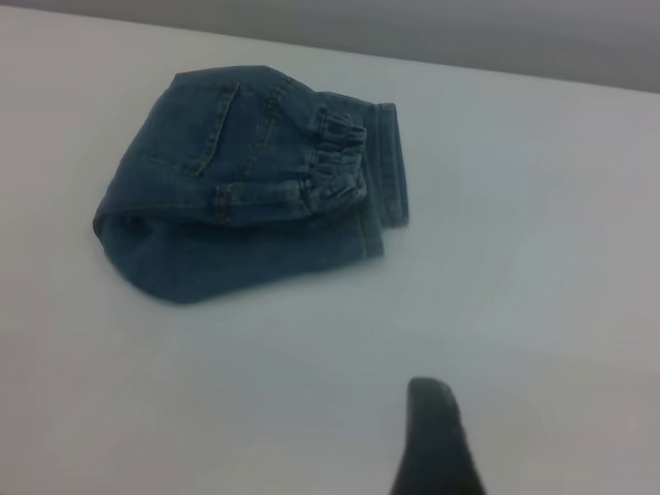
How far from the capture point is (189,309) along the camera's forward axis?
0.510 metres

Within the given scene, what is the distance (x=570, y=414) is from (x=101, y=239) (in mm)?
409

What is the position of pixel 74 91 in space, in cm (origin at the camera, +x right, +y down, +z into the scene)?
(-28.2, -18.4, 71.4)

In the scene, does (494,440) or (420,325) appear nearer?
(494,440)

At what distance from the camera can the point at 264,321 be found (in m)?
0.502

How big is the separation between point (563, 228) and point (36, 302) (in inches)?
18.10

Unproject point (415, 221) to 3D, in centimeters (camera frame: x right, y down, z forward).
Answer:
(8.4, -3.0, 58.0)

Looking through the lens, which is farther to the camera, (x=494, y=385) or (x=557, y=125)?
(x=557, y=125)

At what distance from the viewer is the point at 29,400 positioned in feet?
1.510

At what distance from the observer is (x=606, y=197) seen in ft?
1.951

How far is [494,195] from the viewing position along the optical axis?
1.971 ft

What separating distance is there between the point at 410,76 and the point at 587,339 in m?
0.373

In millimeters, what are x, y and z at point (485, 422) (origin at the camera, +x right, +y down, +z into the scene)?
(26, 28, 104)

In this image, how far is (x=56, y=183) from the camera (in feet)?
2.008

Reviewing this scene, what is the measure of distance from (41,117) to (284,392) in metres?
0.432

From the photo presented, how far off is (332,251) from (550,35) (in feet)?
1.382

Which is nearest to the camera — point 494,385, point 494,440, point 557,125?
point 494,440

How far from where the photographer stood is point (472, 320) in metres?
0.508

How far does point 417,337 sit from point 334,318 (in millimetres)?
67

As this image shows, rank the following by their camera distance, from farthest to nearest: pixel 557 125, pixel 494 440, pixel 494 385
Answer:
1. pixel 557 125
2. pixel 494 385
3. pixel 494 440

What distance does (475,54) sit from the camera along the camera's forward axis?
0.789 m

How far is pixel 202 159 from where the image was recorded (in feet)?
1.874

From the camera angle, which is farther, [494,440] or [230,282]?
[230,282]
